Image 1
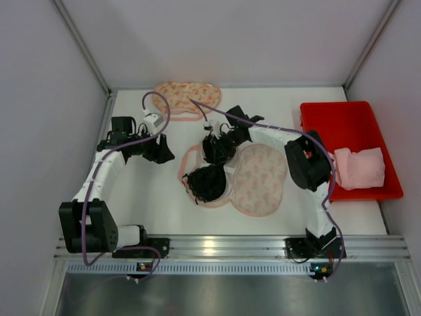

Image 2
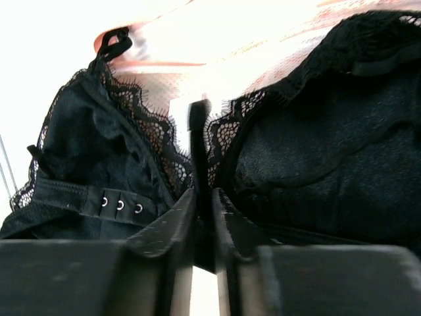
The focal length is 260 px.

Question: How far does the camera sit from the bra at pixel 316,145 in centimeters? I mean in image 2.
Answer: I'd say 11.4 centimeters.

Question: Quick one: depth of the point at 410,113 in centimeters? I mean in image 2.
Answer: The camera is 9.6 centimeters from the point at 410,113.

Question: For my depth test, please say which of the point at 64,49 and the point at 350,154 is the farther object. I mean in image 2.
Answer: It's the point at 64,49.

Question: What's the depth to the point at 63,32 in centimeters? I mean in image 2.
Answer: Close to 23.5 centimeters.

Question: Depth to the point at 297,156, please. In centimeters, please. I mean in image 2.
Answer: Somewhere near 11.8 centimeters.

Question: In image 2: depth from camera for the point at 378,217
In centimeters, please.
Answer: It's 10.1 centimeters away.

